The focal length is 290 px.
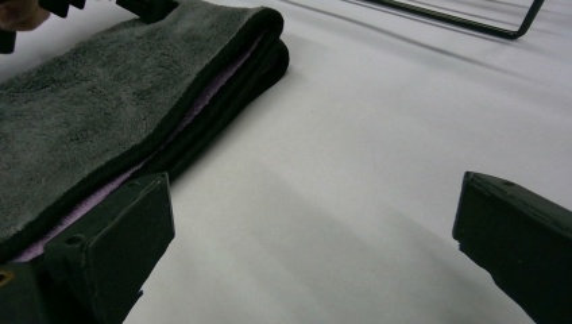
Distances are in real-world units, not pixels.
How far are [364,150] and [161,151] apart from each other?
10.3 cm

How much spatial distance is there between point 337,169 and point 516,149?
0.258ft

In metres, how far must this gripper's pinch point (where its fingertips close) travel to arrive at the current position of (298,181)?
0.030

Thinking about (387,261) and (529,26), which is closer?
(387,261)

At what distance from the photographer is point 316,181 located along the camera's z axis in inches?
5.53

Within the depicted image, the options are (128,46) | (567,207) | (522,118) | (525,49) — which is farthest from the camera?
(128,46)

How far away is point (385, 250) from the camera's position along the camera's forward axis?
117 mm

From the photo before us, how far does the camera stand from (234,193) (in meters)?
0.146

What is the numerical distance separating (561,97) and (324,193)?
0.122 m

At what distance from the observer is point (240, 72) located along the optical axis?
0.163 meters

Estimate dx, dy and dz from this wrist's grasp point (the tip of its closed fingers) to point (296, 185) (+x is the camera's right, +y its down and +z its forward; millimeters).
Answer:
(-4, 3, 29)

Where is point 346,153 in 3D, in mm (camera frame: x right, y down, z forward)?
(30, -5, 146)

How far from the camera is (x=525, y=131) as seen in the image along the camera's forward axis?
5.23 inches

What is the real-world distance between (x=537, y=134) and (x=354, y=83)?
9.0 centimetres

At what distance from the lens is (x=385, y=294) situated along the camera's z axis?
10.8 centimetres

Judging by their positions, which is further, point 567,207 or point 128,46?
point 128,46

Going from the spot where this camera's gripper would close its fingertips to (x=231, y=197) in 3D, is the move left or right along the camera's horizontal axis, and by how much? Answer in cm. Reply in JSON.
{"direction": "left", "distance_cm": 3.6}

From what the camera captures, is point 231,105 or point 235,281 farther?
point 231,105

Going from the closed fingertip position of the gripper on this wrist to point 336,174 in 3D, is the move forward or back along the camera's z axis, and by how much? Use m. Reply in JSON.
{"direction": "forward", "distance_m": 0.028}

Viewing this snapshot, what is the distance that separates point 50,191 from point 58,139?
0.037 metres

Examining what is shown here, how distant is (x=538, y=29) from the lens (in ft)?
0.542

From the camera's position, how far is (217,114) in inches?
6.30

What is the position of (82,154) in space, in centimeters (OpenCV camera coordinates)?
(-10.4, -0.4, 15.0)

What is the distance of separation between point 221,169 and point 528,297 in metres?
0.129

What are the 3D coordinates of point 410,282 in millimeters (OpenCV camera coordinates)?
(47, 45, 109)

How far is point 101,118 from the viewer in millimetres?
165

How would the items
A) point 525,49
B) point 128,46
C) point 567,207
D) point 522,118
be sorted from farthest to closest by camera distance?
point 128,46 → point 525,49 → point 522,118 → point 567,207
